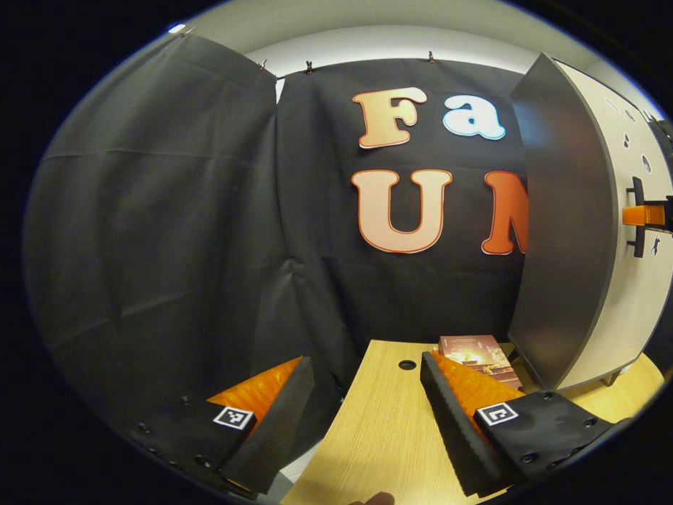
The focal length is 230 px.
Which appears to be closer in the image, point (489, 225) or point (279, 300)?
point (489, 225)

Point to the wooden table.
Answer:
(378, 439)

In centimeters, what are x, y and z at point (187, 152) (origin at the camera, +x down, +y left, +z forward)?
(-29.2, 40.2, 45.9)

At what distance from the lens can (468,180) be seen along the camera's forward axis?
63.8cm

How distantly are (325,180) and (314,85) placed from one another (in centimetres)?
52.5

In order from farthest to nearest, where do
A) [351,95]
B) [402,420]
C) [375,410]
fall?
1. [351,95]
2. [375,410]
3. [402,420]

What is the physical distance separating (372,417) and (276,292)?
0.543m

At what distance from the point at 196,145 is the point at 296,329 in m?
0.766

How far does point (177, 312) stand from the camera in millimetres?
450

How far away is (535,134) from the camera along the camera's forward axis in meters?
0.334

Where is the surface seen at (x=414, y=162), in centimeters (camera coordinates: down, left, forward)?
(-34.8, -25.4, 70.0)

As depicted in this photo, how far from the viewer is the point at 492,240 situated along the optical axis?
2.073 feet

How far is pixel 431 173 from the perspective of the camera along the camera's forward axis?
68.1 centimetres

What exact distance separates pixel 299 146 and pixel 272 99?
29.3 cm

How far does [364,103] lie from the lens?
0.715 m

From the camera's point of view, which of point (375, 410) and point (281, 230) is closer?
point (375, 410)

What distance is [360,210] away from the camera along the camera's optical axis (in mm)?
800

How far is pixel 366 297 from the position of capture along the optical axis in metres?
0.858
